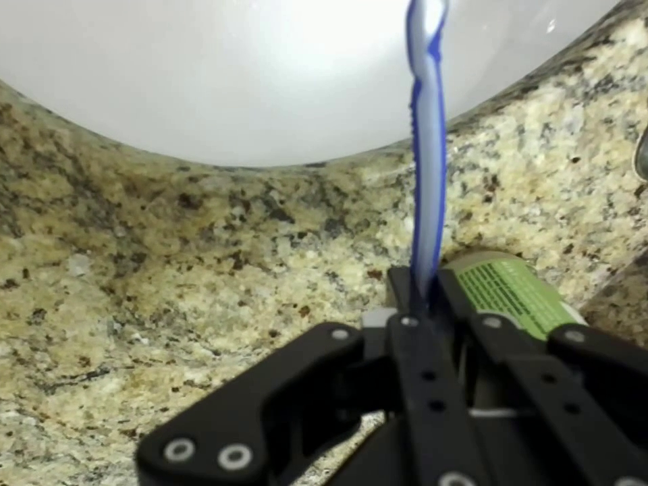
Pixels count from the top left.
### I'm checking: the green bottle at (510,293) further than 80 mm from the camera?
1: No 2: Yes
2

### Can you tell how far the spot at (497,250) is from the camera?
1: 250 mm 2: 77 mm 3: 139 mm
1

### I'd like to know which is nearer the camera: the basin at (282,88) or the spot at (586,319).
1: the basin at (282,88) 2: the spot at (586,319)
1

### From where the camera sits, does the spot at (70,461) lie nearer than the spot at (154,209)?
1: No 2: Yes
1

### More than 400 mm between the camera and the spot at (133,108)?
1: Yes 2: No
2

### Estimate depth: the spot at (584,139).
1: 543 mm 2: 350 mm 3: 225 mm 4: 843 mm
3

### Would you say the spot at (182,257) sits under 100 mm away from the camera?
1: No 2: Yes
1

